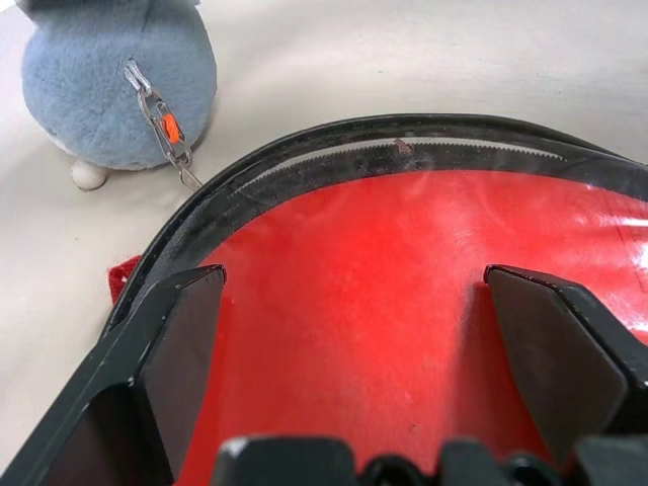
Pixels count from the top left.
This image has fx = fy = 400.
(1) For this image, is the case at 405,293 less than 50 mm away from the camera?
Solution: no
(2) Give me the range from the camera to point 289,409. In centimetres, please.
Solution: 9.4 cm
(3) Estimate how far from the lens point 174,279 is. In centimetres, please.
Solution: 8.4 cm
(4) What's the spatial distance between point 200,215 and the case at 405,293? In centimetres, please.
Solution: 6.9 cm
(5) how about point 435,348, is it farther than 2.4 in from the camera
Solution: yes
